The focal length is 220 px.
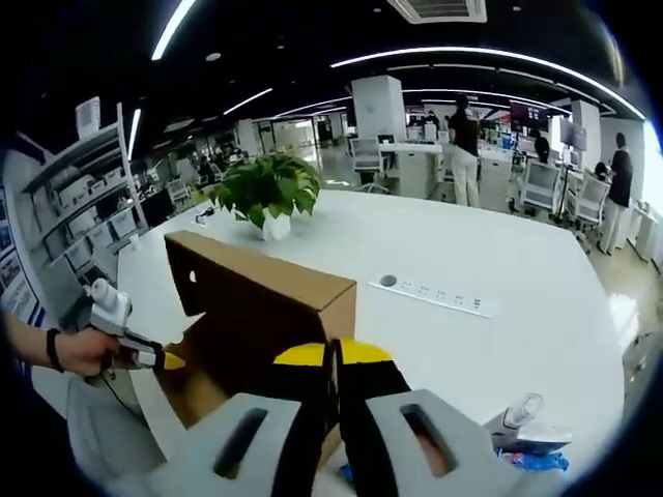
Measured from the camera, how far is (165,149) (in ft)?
13.98

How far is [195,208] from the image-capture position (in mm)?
1428

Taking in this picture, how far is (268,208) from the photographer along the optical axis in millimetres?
623

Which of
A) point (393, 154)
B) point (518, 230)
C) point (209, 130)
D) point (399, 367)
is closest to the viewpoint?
point (399, 367)

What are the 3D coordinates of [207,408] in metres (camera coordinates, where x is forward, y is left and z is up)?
(0.233, 0.200, -0.263)

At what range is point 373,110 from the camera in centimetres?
446.7

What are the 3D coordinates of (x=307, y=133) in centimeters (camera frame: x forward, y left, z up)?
(580.9, 73.7, 328.5)

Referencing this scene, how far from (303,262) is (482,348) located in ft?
1.60

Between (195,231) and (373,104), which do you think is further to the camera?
(373,104)

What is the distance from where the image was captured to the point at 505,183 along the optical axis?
1986mm

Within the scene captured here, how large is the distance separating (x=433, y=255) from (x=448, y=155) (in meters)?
2.44

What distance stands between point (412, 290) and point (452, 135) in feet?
7.86

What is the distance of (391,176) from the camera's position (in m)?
3.36

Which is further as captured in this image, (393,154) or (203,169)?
(203,169)

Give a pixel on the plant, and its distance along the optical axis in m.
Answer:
(267, 188), 0.622 m

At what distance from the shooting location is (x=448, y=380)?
0.26m

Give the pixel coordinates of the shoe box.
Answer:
(259, 310)

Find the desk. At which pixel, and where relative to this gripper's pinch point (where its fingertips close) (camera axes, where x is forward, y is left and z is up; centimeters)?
[498, 258], offset (35.3, -45.3, 1.7)

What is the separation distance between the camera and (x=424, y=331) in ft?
1.15

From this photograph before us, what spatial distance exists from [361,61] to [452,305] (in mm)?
4876
